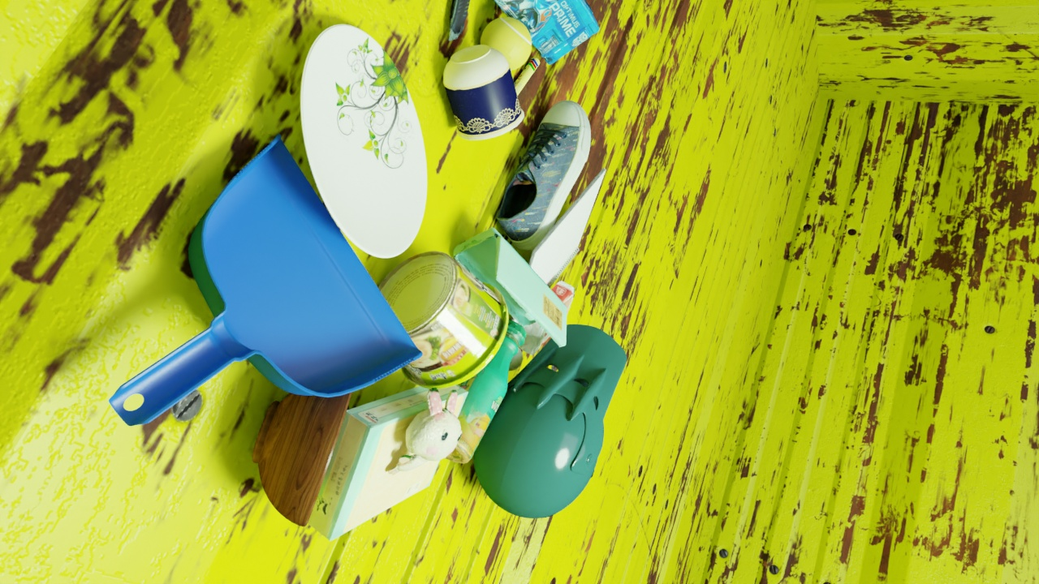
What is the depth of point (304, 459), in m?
0.677
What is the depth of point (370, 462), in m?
0.827
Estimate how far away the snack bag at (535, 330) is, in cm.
117.7
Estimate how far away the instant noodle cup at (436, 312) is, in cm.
84.1
